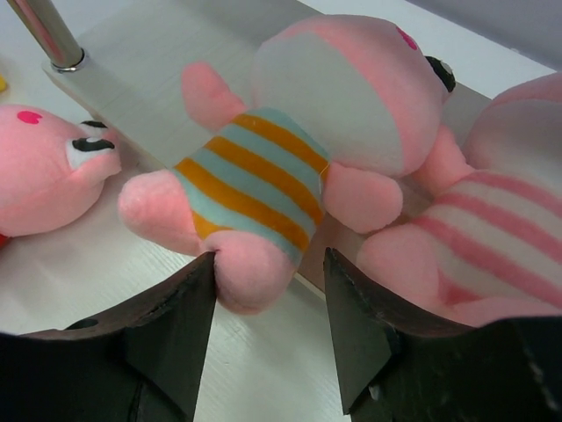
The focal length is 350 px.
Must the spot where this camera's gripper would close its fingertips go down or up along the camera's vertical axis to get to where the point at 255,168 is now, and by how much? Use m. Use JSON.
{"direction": "up", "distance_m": 0.039}

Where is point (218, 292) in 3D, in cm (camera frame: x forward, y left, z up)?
(14.5, 2.7, -3.3)

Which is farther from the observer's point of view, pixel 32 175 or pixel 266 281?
pixel 32 175

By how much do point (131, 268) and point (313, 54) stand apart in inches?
8.24

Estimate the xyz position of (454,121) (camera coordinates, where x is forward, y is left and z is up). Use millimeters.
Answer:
(251, -125, 67)

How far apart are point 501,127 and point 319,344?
6.97 inches

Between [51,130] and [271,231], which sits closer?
[271,231]

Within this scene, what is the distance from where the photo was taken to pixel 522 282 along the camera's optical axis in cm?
13.4

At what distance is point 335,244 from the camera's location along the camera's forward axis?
0.210 metres

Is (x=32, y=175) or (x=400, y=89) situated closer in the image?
(x=400, y=89)

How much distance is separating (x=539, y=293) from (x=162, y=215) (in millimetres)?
153

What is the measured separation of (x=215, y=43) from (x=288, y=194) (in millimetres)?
199

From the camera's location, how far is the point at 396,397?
64 millimetres

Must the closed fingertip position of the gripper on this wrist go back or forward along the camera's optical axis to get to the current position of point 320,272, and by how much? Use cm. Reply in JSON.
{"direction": "forward", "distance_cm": 5.4}

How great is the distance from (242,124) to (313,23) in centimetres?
6.1

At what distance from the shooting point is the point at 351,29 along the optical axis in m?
0.163

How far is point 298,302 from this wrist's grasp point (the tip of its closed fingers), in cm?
12.2

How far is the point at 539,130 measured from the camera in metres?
0.163

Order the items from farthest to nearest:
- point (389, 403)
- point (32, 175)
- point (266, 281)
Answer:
1. point (32, 175)
2. point (266, 281)
3. point (389, 403)

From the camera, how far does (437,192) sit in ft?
0.608

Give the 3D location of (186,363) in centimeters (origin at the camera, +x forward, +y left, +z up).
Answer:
(10.6, 3.0, -4.6)

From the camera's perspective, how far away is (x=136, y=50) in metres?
0.285

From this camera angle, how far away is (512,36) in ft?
1.229

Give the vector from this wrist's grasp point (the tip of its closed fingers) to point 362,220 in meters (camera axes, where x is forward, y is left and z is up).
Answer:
(0.020, -0.044, 0.016)

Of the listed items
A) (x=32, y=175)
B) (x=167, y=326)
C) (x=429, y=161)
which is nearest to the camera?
(x=167, y=326)

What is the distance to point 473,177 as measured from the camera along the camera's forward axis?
17.2 cm

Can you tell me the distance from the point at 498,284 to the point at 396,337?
0.098 meters
